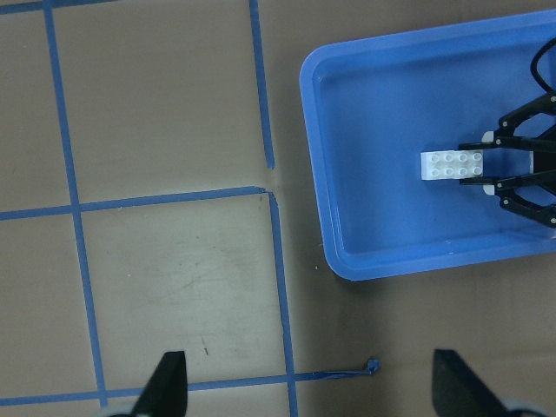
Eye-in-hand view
Would the point at (117, 332) be more than 0.2m from the camera in this shot? Yes or no?
Yes.
Would the point at (97, 350) be more than 0.38m from the camera in this shot? Yes or no?
Yes.
Would the point at (57, 188) be more than 0.3m from the camera in this shot? Yes or no?
Yes.
Would the point at (385, 268) be more than 0.34m from the camera in this shot? Yes or no?
Yes.
Would the point at (446, 273) be more than 1.2m from the camera in this shot? Yes or no?
No.
Would the point at (148, 19) be more than 1m from the camera in this shot? Yes or no?
No.
